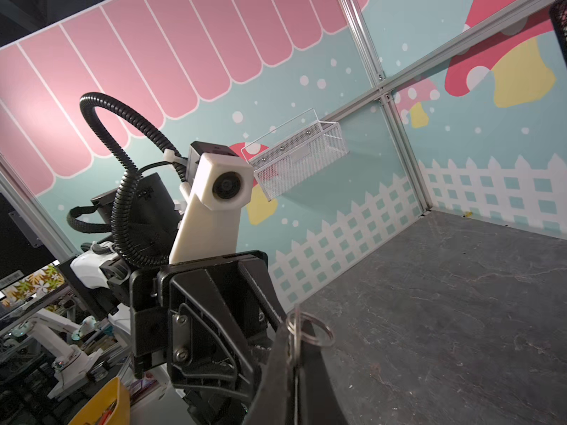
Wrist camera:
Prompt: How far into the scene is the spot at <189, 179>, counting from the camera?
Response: 17.3cm

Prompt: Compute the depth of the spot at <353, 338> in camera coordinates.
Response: 53.6cm

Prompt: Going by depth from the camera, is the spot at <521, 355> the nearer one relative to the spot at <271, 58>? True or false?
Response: True

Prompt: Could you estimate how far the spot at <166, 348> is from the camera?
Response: 17.1cm

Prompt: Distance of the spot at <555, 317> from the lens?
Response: 35.7cm

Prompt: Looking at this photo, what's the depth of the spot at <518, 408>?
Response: 30.4cm

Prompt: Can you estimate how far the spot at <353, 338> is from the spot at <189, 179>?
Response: 51.4cm

